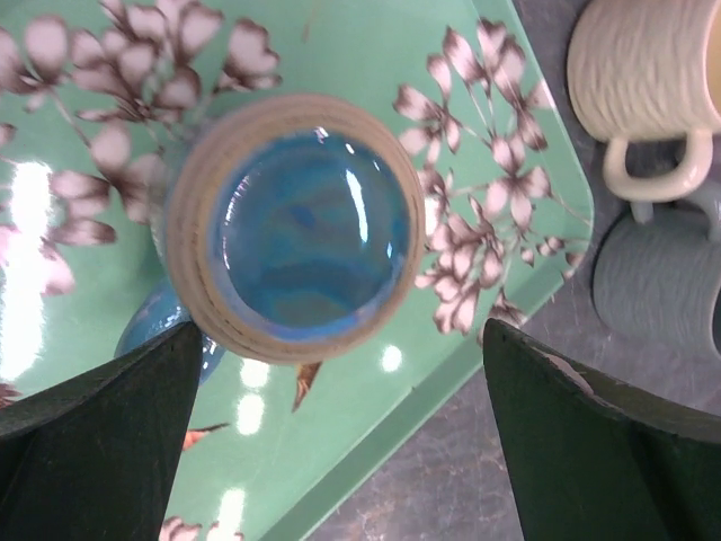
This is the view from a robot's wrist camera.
point (x=441, y=152) distance to camera: 28.8 centimeters
point (x=419, y=448) camera range: 34.1 centimeters
relative depth point (x=414, y=348) wrt point (x=166, y=416): 19.6 centimeters
point (x=190, y=292) to point (x=419, y=448) dist: 24.9 centimeters
depth of point (x=514, y=274): 33.5 centimeters
distance from camera to point (x=286, y=491): 29.8 centimeters
point (x=166, y=416) to point (x=414, y=348) dist: 21.3 centimeters
